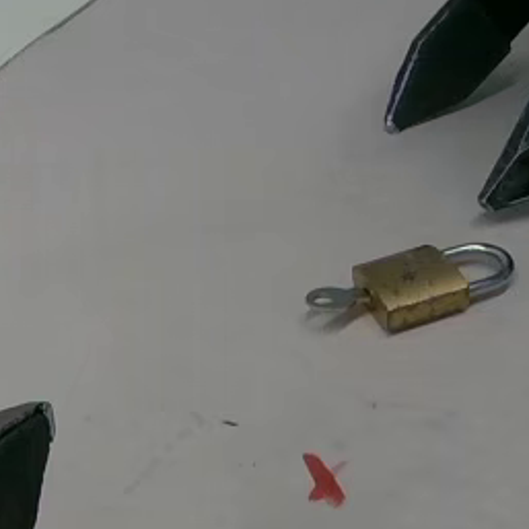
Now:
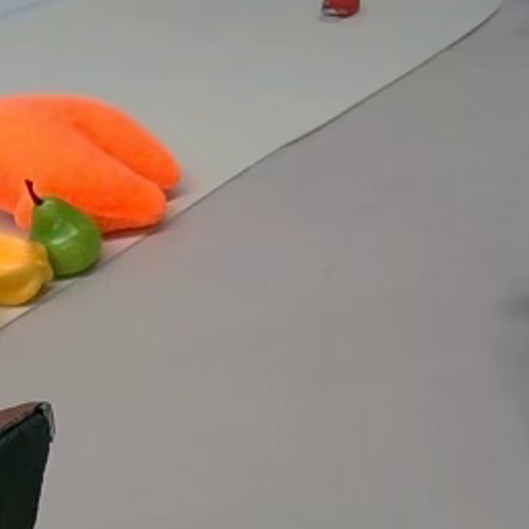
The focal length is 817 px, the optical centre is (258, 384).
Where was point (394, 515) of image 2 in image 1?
[185, 365]
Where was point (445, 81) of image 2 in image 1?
out of view
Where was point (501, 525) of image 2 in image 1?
[296, 350]
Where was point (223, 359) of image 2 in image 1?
out of view
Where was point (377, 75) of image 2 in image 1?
out of view
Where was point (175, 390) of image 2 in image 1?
out of view
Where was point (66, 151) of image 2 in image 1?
out of view
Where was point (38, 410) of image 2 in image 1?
on the gripper
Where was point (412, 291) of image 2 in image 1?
[188, 146]
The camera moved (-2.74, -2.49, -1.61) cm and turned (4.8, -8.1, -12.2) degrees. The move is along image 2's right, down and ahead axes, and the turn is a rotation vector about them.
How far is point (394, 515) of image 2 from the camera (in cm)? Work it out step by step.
Match in image 1: (185, 365)
Lens distortion: small
Corrected for the turn = (185, 365) rotated by (-4.8, 8.1, 12.2) degrees = (298, 430)
Parallax in x = 298 - 394 = -96 px
Pixels from centre = 298 - 258 = 40 px
Depth = (focal length · move right - pixels from centre · move ahead) / parallax = (817 · (-2.74) - 40 · (-1.61)) / (-96) = (-2238.58 - (-64.4)) / (-96) = -2174.18 / (-96) = 22.6 cm
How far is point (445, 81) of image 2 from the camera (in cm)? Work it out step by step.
Match in image 1: out of view, so can't triangulate
Estimated depth ≈ 51.5 cm
